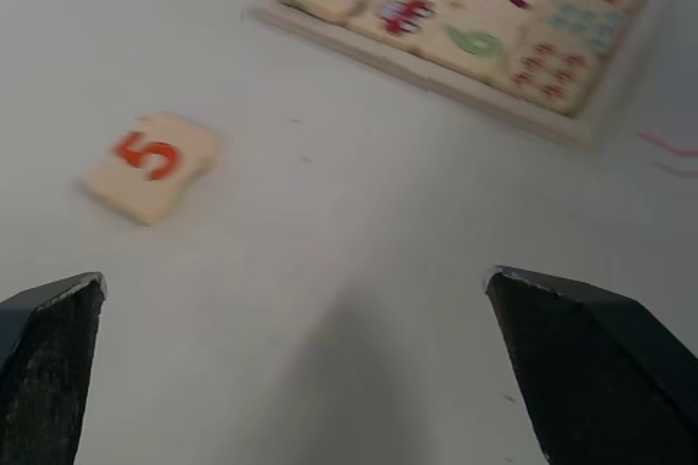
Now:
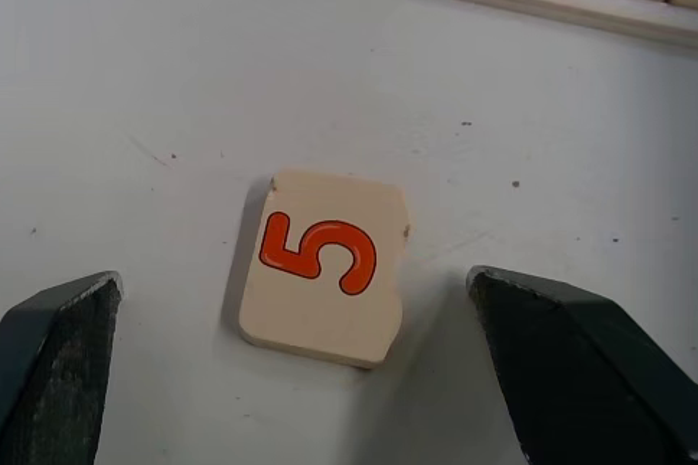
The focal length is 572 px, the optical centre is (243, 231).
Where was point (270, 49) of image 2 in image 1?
[196, 54]
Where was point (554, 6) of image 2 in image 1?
[401, 68]
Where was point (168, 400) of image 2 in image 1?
[25, 204]
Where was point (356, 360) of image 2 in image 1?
[137, 212]
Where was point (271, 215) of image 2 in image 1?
[134, 132]
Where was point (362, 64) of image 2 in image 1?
[250, 74]
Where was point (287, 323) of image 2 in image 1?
[108, 183]
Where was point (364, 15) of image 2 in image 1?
[270, 48]
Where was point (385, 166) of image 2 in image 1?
[224, 129]
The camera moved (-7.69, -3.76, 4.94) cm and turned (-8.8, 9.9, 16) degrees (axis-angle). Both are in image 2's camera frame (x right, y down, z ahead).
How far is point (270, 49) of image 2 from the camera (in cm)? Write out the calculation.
Match in image 1: (196, 54)
Lens distortion: small
With the camera's turn undone = (196, 54) rotated by (8.8, -9.9, -16) degrees = (23, -19)
Parallax in x = 23 − 270 = -247 px
Pixels from centre = 23 − 243 = -220 px
Depth = (focal length × move right − pixels from centre × move ahead) / parallax = (572 × (-7.69) − (-220) × 4.94) / (-247) = (-4398.68 − (-1086.8)) / (-247) = -3311.88 / (-247) = 13.4 cm
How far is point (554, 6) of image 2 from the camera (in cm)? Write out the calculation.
Match in image 1: (401, 68)
Lens distortion: small
With the camera's turn undone = (401, 68) rotated by (8.8, -9.9, -16) degrees = (241, -51)
Parallax in x = 241 − 554 = -313 px
Pixels from centre = 241 − 243 = -2 px
Depth = (focal length × move right − pixels from centre × move ahead) / parallax = (572 × (-7.69) − (-2) × 4.94) / (-313) = (-4398.68 − (-9.88)) / (-313) = -4388.8 / (-313) = 14.0 cm
